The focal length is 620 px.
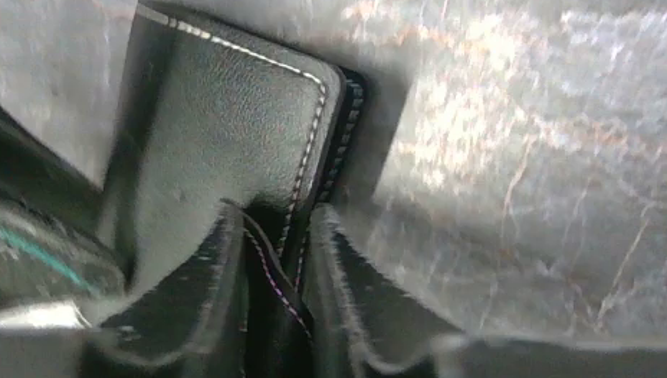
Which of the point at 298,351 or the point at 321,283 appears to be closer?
the point at 321,283

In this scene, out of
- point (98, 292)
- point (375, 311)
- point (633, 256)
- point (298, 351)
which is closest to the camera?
point (375, 311)

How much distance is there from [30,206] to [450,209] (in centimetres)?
10.5

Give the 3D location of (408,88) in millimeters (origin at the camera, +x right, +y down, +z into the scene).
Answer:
(17, -24, 146)

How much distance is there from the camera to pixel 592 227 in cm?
12.9

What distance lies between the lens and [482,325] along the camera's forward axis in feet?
0.471

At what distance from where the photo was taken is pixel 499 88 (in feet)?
0.444

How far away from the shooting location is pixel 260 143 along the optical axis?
15.4 cm

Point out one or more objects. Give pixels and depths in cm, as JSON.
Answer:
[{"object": "card holder", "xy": [220, 138], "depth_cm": 16.1}]

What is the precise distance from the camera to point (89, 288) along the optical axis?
171 millimetres

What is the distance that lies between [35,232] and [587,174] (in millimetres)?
130

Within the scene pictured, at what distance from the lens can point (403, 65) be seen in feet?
0.479

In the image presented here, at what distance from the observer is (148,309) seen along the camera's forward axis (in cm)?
8.5

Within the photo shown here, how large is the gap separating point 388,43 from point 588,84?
45mm

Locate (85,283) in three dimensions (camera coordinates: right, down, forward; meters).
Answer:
(-0.069, 0.026, 0.170)

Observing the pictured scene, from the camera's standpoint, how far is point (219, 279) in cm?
9.7

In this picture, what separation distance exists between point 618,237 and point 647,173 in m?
0.014

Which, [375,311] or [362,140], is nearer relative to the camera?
[375,311]
